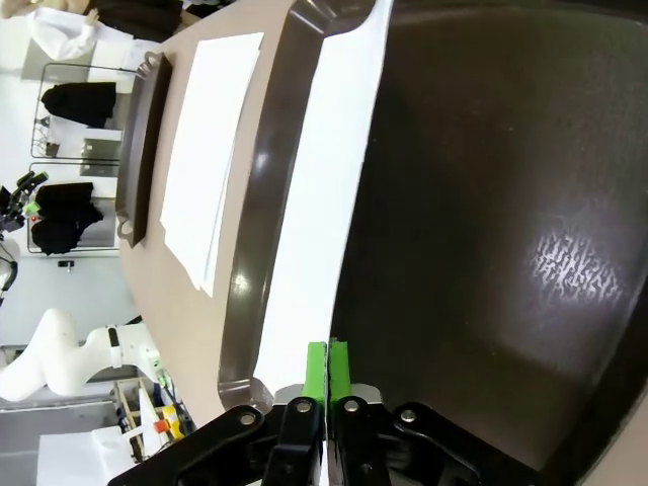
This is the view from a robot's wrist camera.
Question: How far back from the lens is the tray at (486,203)?
Answer: 6.3 inches

Question: How far back from the lens is the sheet at (324,203)?
Answer: 9.4 inches

Question: How far back from the lens is the surface at (218,125)?
Answer: 15.8 inches

Question: How far back from the lens is the surface at (349,331)?
Answer: 9.1 inches

